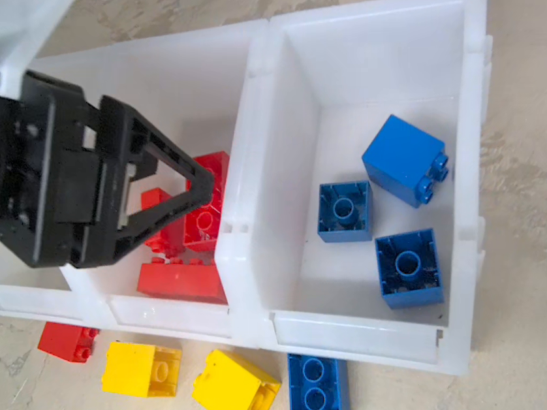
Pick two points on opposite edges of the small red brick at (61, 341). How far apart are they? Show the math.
Actual size ~ 4.4 cm
Opposite edges: (40, 337), (92, 348)
Size in the image = sqrt((92 - 40)**2 + (348 - 337)**2) = 53 px
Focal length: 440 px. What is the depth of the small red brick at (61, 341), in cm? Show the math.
Depth = focal length * actual size / size in the image = 440 * 4.4 / 53 = 36.5 cm
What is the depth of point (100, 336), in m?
0.35
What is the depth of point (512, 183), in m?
0.27
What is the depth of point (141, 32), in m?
0.42
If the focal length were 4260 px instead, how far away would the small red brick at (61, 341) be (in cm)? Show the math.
Depth = focal length * actual size / size in the image = 4260 * 4.4 / 53 = 353.7 cm
